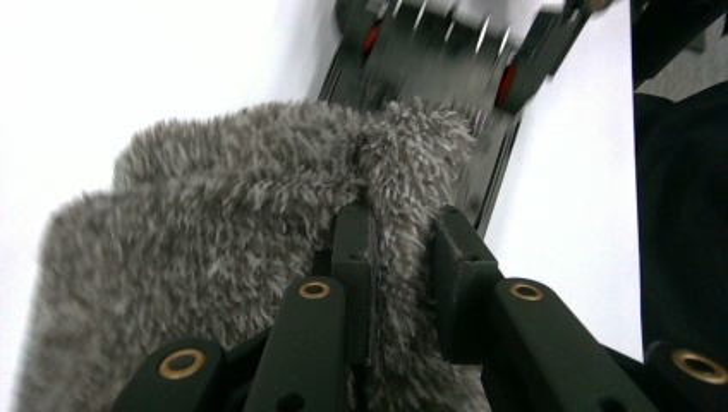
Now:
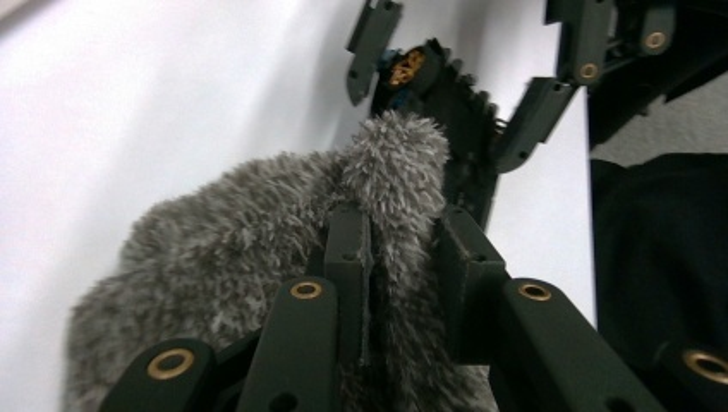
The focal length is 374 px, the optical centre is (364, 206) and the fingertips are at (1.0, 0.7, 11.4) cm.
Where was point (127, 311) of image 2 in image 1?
[114, 234]
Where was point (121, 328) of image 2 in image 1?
[104, 249]
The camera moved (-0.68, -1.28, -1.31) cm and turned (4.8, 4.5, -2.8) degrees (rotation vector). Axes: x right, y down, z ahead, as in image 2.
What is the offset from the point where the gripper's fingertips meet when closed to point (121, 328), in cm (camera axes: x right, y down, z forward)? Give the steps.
In image 1: (104, 249)
Lens distortion: small
With the camera's turn undone = (104, 249) rotated by (-4.8, -4.5, 2.8) degrees = (51, 270)
Disparity in x = 51 - 121 = -70 px
Pixels from centre = 51 - 364 = -313 px
Depth = (focal length * move right - pixels from centre * move ahead) / disparity = (374 * (-0.68) - (-313) * (-1.31)) / (-70) = (-254.32 - 410.03) / (-70) = -664.35 / (-70) = 9.5 cm
Right of the camera = (x - centre x) * depth / focal length = (121 - 364) * 9.5 / 374 = -6.2 cm
Down from the camera = (y - centre y) * depth / focal length = (328 - 206) * 9.5 / 374 = 3.1 cm
From the fingertips = (right, down, depth) - fingertips = (-6.2, 3.1, 9.5) - (1.0, 0.7, 11.4) = (-7.2, 2.4, -1.9) cm
Between the fingers? no
